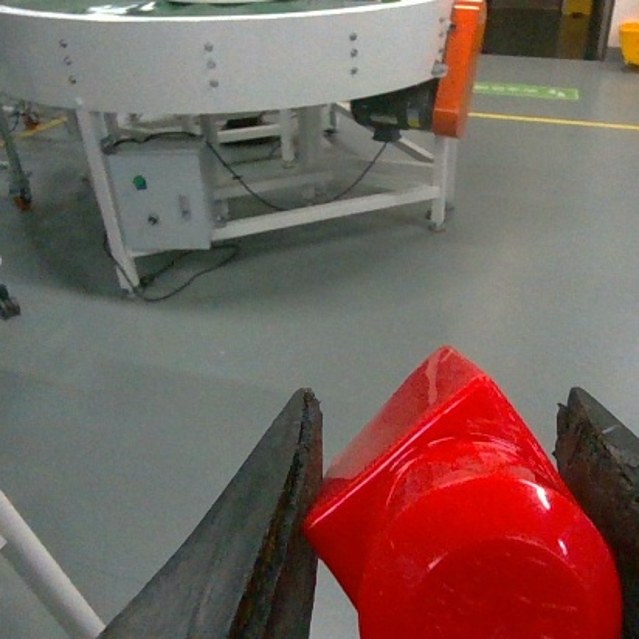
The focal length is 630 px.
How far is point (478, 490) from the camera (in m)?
0.067
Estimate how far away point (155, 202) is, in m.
1.835
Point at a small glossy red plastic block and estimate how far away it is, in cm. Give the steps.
Position in the image: (447, 526)
Edges: (357, 607), (557, 474)
Span in pixels = √((557 − 357)² + (607 − 474)²) = 240 px
Actual span ≈ 2.7 cm
Distance = focal length × actual span / span in pixels = 630 × 2.7 / 240 = 7.1 cm
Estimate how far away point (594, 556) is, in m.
0.065
